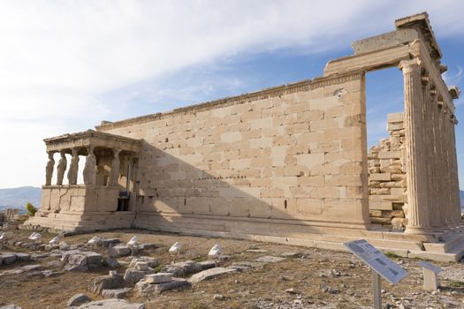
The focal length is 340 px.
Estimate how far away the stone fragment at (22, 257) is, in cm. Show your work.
Edges: (16, 257), (30, 257)
Physical span ≈ 34.9 cm
Apparent span = 30 - 16 = 14 px
Distance from the camera = focal length × physical span / apparent span = 340 × 34.9 / 14 = 847.6 cm
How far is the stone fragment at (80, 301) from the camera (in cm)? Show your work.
Edges: (67, 306), (90, 297)
Physical span ≈ 36.6 cm
Apparent span = √((90 - 67)² + (306 - 297)²) = 25 px
Distance from the camera = focal length × physical span / apparent span = 340 × 36.6 / 25 = 497.8 cm
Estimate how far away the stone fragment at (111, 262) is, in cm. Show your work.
Edges: (103, 261), (119, 264)
Physical span ≈ 38.6 cm
Apparent span = √((119 - 103)² + (264 - 261)²) = 16 px
Distance from the camera = focal length × physical span / apparent span = 340 × 38.6 / 16 = 820.2 cm
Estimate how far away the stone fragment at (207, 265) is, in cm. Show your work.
Edges: (200, 266), (215, 262)
Physical span ≈ 33.4 cm
Apparent span = √((215 - 200)² + (266 - 262)²) = 16 px
Distance from the camera = focal length × physical span / apparent span = 340 × 33.4 / 16 = 709.8 cm
